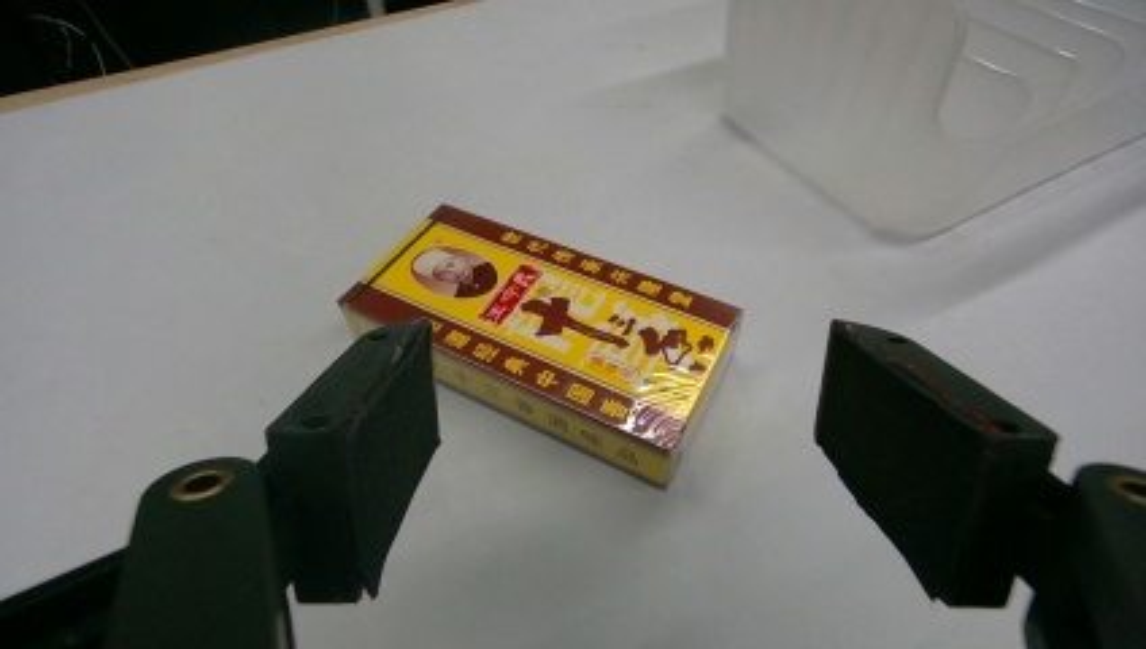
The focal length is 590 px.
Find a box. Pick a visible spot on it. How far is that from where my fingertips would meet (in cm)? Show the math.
Where the fingertips would meet: at (623, 363), depth ~ 11.4 cm
Box: at (579, 344), depth ~ 18.3 cm
Ahead = object depth - fingertip depth = 18.3 - 11.4 = 6.9 cm
Right of the fingertips ~ -0.8 cm
Down from the fingertips ~ -0.1 cm
Distance = sqrt(ahead**2 + right**2 + down**2) = sqrt(6.9**2 + (-0.8)**2 + (-0.1)**2) = 6.9 cm
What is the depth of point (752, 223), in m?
0.252
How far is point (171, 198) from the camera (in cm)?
27.7
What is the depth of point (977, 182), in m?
0.220
